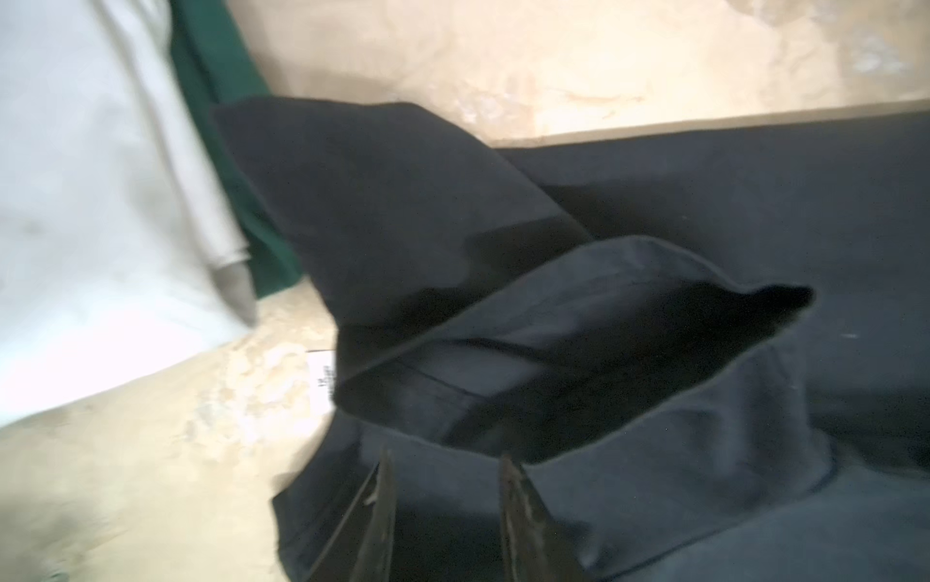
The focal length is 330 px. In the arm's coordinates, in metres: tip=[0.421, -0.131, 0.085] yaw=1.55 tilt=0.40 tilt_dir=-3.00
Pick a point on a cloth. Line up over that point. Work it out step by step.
Cloth: pixel (547, 336)
Where the gripper would land: (456, 378)
Offset right in the picture ≈ 0.044 m
Offset up in the picture ≈ 0.022 m
Picture right, in the arm's axes = (cos(yaw), sin(yaw)) = (cos(1.55), sin(1.55)) = (0.021, 1.000)
Picture up, in the arm's axes = (-sin(yaw), cos(yaw)) = (-1.000, 0.021)
Move = offset right × picture right + offset up × picture up = 0.044 × (0.021, 1.000) + 0.022 × (-1.000, 0.021) = (-0.021, 0.044) m
Goal = tip + move = (0.421, -0.131) + (-0.021, 0.044) = (0.400, -0.087) m
Length of the move = √((-0.021)² + 0.044²) = 0.049 m
Lined up before moving (within 0.02 m)? 0.049 ≥ 0.02, so no
